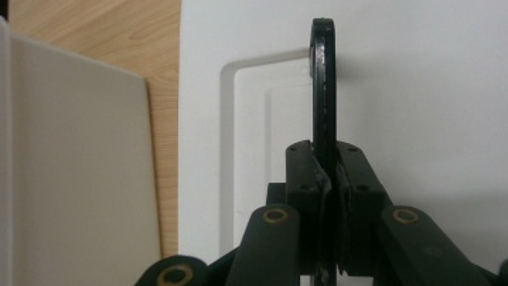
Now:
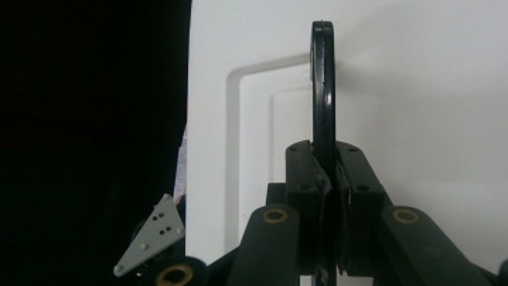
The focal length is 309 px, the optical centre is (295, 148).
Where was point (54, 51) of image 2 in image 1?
out of view
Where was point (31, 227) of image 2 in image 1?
out of view
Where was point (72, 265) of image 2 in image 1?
out of view
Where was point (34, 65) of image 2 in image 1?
out of view
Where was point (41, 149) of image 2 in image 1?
out of view
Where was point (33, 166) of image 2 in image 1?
out of view
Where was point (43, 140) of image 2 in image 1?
out of view
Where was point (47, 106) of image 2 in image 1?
out of view
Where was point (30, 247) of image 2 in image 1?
out of view
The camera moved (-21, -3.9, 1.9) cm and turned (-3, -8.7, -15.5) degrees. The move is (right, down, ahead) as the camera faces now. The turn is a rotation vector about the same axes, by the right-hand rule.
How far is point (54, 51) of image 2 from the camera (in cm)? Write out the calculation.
In image 1: out of view, so can't triangulate
Depth ≈ 80.0 cm
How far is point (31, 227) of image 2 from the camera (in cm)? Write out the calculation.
In image 1: out of view, so can't triangulate
Depth ≈ 83.7 cm
